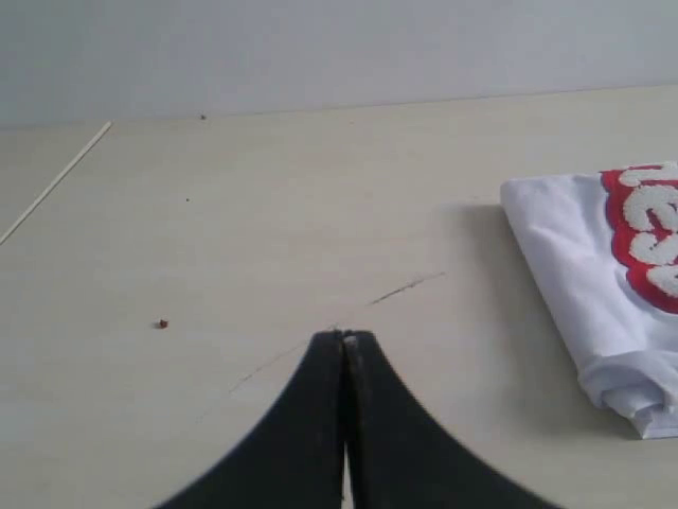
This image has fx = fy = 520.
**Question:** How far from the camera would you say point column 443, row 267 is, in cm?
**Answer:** 39.7 cm

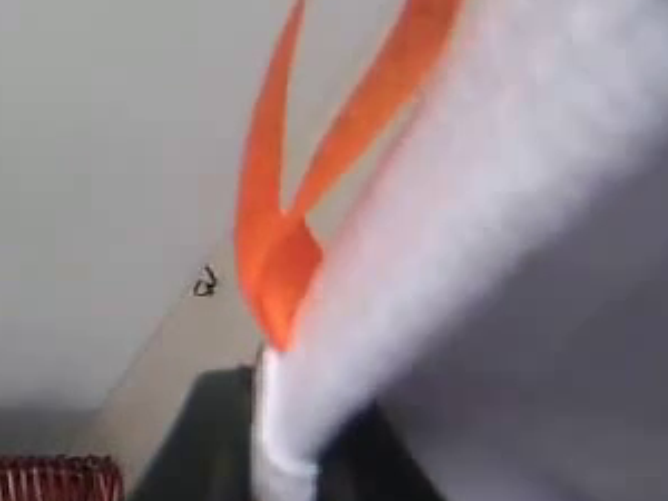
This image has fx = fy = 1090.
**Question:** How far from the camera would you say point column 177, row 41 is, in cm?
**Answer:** 67.6 cm

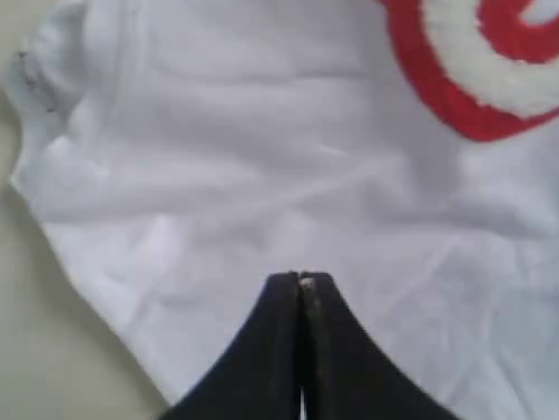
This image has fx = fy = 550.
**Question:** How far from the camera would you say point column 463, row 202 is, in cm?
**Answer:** 19.6 cm

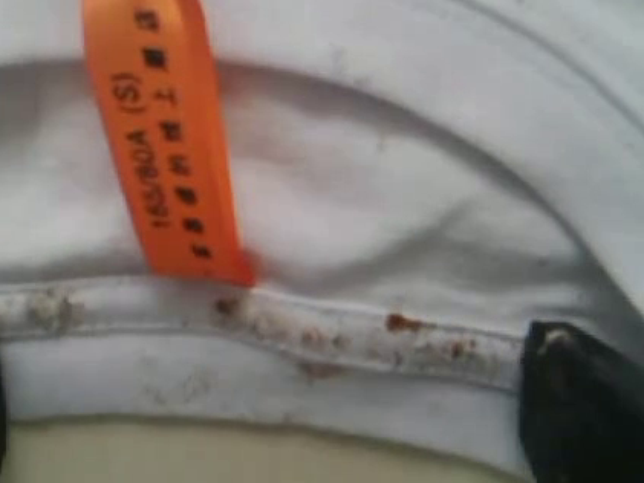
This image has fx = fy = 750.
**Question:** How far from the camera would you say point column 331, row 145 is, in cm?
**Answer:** 11.1 cm

